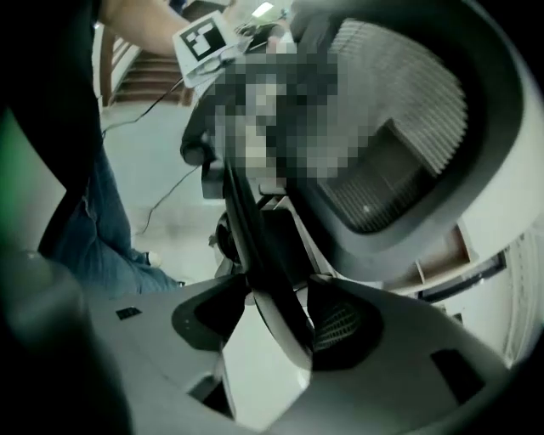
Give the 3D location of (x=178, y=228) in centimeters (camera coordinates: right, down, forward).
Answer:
(-81.7, 12.7, 96.8)

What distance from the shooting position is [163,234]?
87.4 cm

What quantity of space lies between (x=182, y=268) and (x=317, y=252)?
3.637ft

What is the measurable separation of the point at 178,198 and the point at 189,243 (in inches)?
15.15

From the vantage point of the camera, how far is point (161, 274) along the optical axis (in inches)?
24.15

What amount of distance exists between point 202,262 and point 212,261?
0.09m

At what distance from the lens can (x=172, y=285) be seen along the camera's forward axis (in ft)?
2.13

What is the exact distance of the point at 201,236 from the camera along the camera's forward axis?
1045 millimetres

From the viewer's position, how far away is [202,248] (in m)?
1.00

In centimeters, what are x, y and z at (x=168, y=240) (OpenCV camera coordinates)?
(-86.0, 21.9, 87.9)

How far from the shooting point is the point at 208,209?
1.06 meters

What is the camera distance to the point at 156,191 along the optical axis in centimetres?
77.5

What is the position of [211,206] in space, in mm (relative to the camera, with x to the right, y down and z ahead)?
(-541, -73, 1058)

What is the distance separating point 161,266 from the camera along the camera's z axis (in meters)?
0.76

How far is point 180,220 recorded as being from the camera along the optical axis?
958 millimetres
